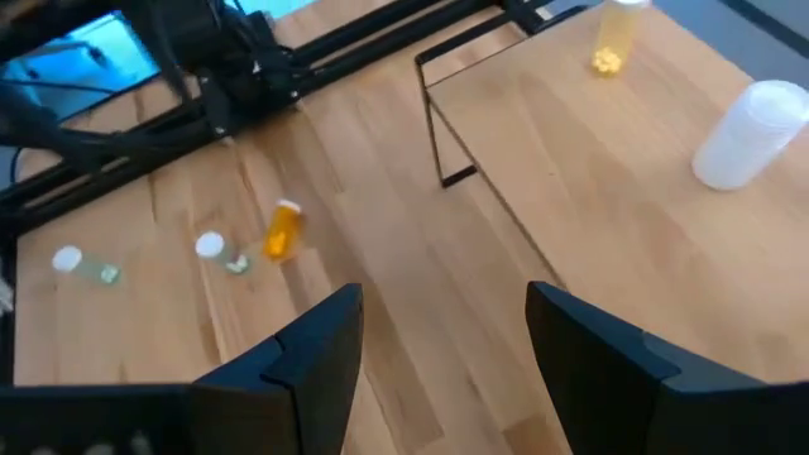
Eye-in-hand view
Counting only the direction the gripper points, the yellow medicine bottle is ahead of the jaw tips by 8.5in.
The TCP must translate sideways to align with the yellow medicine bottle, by 5.0in to the right.
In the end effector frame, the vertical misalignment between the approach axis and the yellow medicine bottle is 3.2in up.
